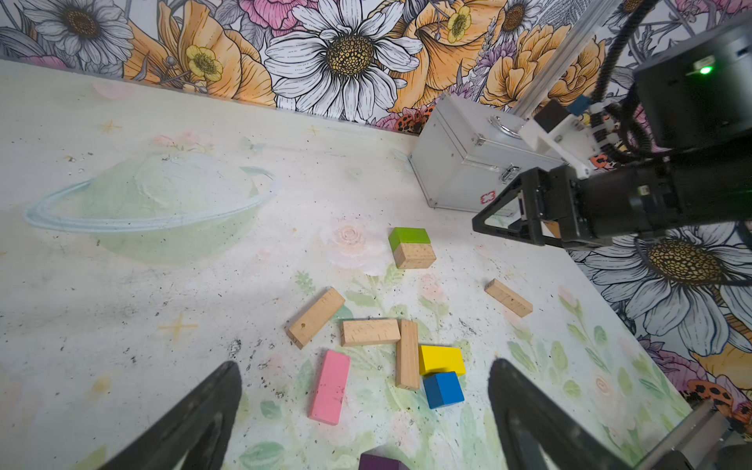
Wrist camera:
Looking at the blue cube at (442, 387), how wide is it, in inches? 1.6 inches or so.
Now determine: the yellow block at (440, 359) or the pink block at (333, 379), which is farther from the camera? I think the yellow block.
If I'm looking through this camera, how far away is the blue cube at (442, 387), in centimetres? About 30.1 centimetres from the camera.
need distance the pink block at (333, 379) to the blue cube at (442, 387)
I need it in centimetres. Close to 12.6 centimetres.
